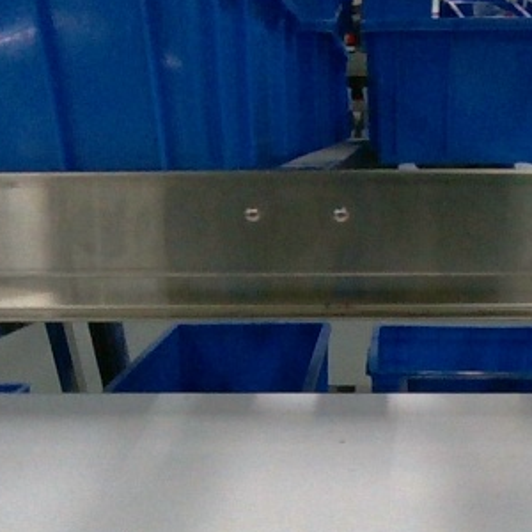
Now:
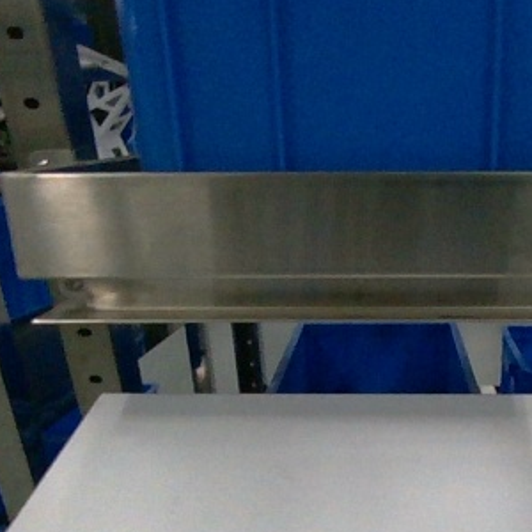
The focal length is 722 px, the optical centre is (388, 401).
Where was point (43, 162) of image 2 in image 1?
out of view
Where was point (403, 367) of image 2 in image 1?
[279, 367]
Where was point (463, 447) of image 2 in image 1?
[77, 441]
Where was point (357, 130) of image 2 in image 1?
out of view
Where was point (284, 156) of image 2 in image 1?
out of view
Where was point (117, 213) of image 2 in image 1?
out of view
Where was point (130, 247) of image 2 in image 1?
out of view
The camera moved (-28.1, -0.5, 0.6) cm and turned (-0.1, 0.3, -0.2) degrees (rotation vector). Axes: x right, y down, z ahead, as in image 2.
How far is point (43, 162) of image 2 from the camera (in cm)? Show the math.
In image 1: out of view, so can't triangulate
Depth by eye ≈ 58.0 cm
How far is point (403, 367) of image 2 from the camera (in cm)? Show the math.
In image 1: (279, 367)
Lens distortion: small
With the camera's turn undone = (279, 367) rotated by (0.1, -0.3, 0.2) degrees = (275, 365)
Parallax in x = 275 - 403 = -128 px
Pixels from centre = 275 - 388 = -113 px
Depth = (focal length · move right - pixels from centre · move ahead) / parallax = (722 · (-28.1) - (-113) · 0.6) / (-128) = (-20288.2 - (-67.8)) / (-128) = -20220.4 / (-128) = 158.0 cm
